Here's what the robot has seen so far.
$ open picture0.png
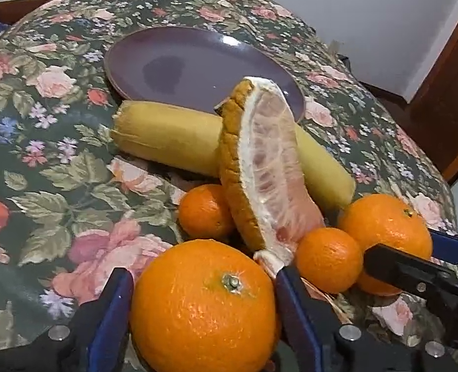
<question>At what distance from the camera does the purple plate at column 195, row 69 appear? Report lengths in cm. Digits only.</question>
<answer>29.6</answer>
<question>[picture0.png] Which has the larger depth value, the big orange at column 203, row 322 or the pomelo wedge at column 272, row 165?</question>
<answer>pomelo wedge</answer>
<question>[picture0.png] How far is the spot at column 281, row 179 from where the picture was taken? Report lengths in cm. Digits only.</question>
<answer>15.0</answer>
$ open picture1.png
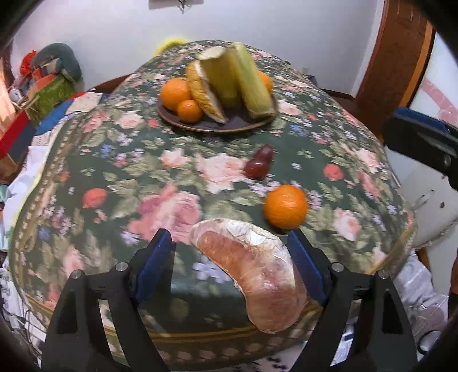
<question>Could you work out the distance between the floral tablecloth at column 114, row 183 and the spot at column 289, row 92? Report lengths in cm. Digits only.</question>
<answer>34.7</answer>
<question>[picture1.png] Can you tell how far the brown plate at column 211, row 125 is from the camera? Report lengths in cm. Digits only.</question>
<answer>22.4</answer>
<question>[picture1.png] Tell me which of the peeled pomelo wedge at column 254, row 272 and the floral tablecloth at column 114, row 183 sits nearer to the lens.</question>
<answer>peeled pomelo wedge</answer>
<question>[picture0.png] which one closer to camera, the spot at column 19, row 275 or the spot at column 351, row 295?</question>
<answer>spot at column 19, row 275</answer>
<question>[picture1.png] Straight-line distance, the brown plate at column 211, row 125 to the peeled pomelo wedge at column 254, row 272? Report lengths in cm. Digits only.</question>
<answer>18.5</answer>
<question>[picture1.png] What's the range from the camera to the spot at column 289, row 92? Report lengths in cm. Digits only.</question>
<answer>31.3</answer>
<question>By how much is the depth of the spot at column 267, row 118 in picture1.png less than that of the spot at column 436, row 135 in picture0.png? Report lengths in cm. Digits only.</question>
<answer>155.5</answer>
